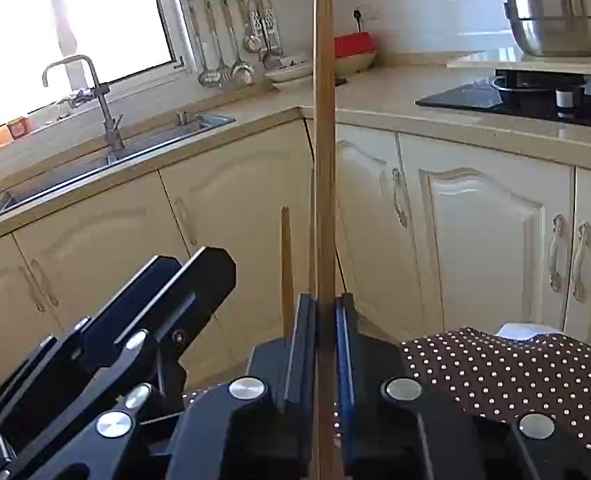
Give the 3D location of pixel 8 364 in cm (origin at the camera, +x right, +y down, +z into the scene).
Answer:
(-82.2, 37.4, 98.4)

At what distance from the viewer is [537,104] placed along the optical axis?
2.129 ft

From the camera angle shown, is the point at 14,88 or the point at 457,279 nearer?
the point at 457,279

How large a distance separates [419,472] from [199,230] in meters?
1.117

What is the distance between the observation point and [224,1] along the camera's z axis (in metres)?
1.480

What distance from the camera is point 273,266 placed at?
50.44 inches

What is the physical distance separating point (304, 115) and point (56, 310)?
88.4cm

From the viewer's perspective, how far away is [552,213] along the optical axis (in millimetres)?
563

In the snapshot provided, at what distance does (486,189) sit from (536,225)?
0.113 metres

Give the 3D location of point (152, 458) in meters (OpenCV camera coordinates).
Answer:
(-0.027, 0.041, 0.068)

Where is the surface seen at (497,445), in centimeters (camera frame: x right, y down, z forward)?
(3.6, 3.9, 6.5)

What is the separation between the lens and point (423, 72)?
4.072 ft

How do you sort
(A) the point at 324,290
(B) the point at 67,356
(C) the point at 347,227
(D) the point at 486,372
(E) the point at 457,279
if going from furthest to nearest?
1. (C) the point at 347,227
2. (E) the point at 457,279
3. (D) the point at 486,372
4. (B) the point at 67,356
5. (A) the point at 324,290

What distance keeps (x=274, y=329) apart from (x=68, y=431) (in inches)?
50.62

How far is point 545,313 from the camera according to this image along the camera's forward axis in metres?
0.662

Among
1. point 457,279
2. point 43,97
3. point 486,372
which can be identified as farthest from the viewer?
point 43,97

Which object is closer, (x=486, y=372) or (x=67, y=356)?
(x=67, y=356)

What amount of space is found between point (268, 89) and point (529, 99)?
3.734ft

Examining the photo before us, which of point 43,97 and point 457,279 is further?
point 43,97

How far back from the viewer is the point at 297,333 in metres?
0.101

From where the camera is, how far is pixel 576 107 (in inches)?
22.19

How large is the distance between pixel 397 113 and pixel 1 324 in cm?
113.5

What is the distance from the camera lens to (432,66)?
1328 millimetres
